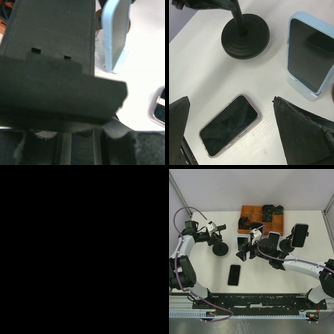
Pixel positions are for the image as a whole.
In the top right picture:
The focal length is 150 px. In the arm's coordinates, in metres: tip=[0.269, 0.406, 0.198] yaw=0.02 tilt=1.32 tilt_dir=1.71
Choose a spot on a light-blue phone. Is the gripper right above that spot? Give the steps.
Light-blue phone: pixel (314, 51)
Spot straight below the gripper: (270, 123)
Gap right in the picture ≈ 0.090 m
Gap up in the picture ≈ 0.068 m
Picture right, in the arm's axes = (cos(yaw), sin(yaw)) = (cos(0.02), sin(0.02)) = (1.000, 0.020)
Picture up, in the arm's axes = (-sin(yaw), cos(yaw)) = (-0.020, 1.000)
Move = gap right × picture right + gap up × picture up = 0.090 × (1.000, 0.020) + 0.068 × (-0.020, 1.000) = (0.089, 0.070) m
Target = tip + move = (0.269, 0.406) + (0.089, 0.070) = (0.358, 0.476) m
Length of the move = √(0.089² + 0.070²) = 0.113 m
Lined up (within 0.02 m)? 0.113 ≥ 0.02, so no
